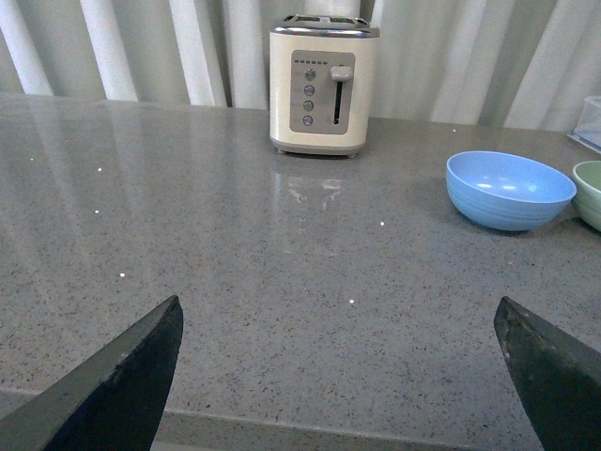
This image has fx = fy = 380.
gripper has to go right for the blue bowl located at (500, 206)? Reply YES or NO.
YES
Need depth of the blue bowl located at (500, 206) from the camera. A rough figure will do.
383 mm
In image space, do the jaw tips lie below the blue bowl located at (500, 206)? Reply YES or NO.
YES
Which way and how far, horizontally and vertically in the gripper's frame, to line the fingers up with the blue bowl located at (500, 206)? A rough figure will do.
197 mm right; 100 mm down
